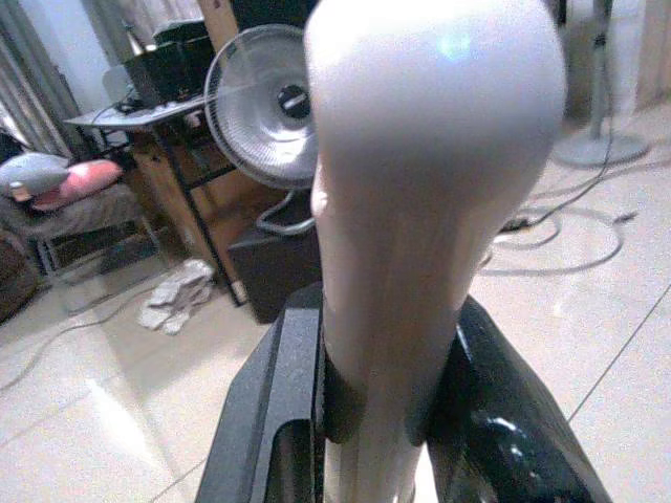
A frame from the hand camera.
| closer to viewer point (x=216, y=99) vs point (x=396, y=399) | point (x=396, y=399) |
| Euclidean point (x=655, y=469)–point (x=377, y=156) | 35.6 inches |
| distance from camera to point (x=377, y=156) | 2.4 inches |
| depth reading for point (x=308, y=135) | 42.8 inches |
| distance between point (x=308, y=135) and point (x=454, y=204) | 42.1 inches |
